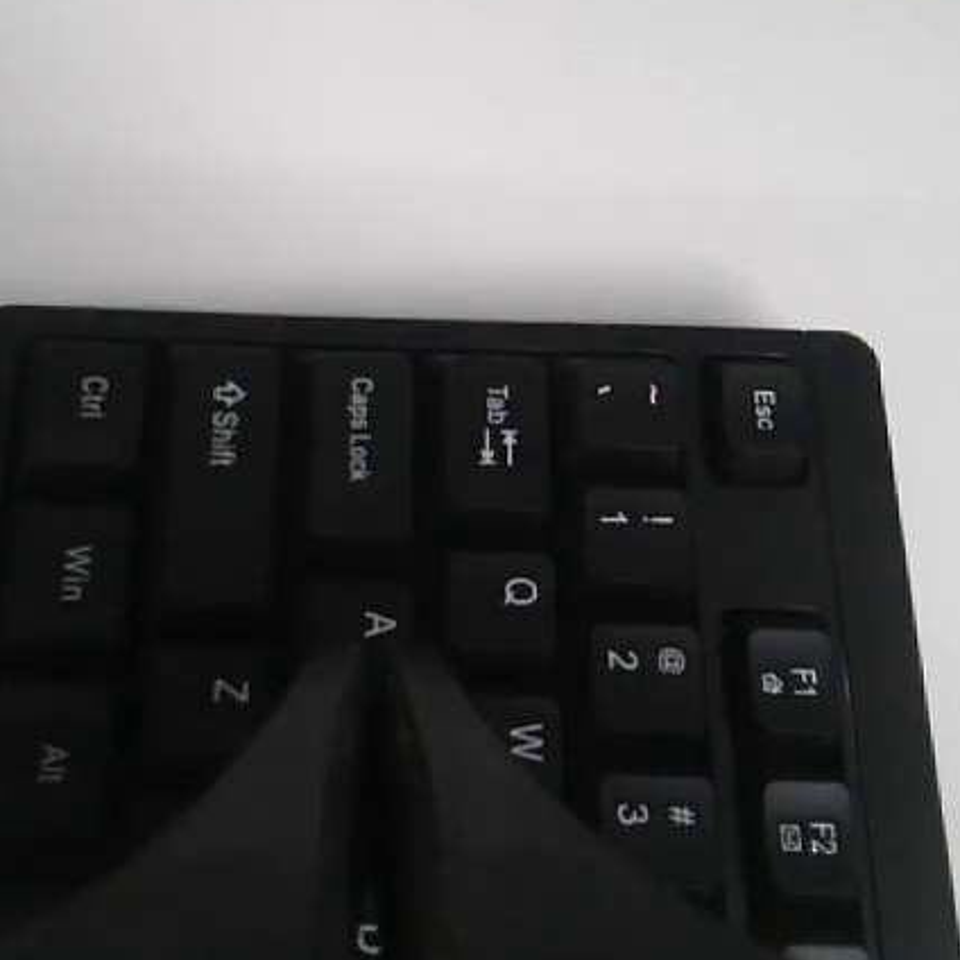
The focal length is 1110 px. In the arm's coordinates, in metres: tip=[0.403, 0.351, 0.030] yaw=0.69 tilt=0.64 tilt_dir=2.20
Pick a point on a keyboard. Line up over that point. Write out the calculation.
Keyboard: pixel (635, 524)
Going straight down, the gripper lands at: (348, 784)
Error right in the picture: about 0.036 m
Error up in the picture: about 0.035 m
Picture right, in the arm's axes = (cos(yaw), sin(yaw)) = (cos(0.69), sin(0.69)) = (0.771, 0.637)
Picture up, in the arm's axes = (-sin(yaw), cos(yaw)) = (-0.637, 0.771)
Move = error right * picture right + error up * picture up = 0.036 * (0.771, 0.637) + 0.035 * (-0.637, 0.771) = (0.005, 0.050) m
Target = tip + move = (0.403, 0.351) + (0.005, 0.050) = (0.408, 0.401) m
Distance to move = sqrt(0.005^2 + 0.050^2) = 0.050 m
Lined up before moving (within 0.02 m)? 0.050 >= 0.02, so no
